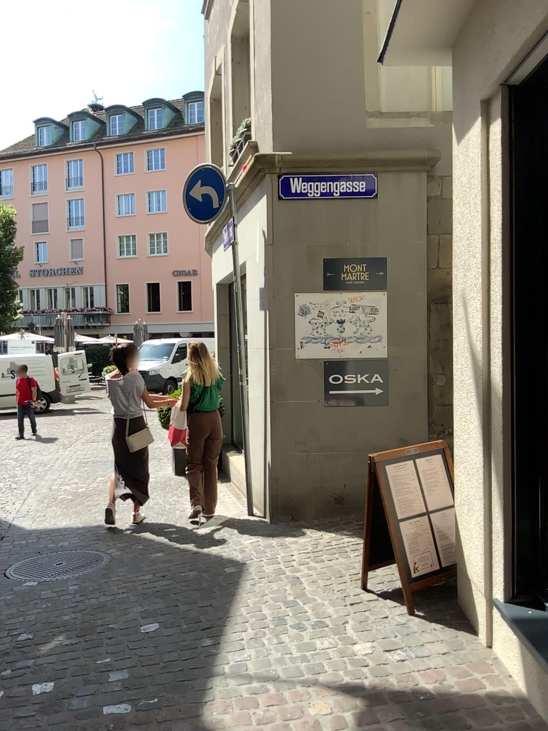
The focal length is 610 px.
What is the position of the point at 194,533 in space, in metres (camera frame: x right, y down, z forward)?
(-0.66, 1.38, 4.92)

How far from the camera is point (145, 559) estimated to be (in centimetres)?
432

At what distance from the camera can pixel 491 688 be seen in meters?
2.48

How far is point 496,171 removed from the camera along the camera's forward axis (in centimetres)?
266

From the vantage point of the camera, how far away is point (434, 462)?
11.5 ft

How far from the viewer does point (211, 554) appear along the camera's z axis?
14.4 feet

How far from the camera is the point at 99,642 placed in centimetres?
308

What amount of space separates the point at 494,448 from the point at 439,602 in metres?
1.08

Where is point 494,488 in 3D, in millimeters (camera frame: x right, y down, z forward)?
(979, 559, 2713)

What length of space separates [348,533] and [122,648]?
2.26m

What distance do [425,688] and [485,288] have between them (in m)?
1.75

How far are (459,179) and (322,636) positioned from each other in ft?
7.74

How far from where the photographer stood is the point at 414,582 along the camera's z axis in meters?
3.36

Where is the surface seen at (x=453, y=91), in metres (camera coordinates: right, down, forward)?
(0.91, -1.38, 3.09)

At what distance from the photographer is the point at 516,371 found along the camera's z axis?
2549 mm

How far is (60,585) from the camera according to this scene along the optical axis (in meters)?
3.91

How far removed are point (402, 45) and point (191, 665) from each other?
3.31 metres
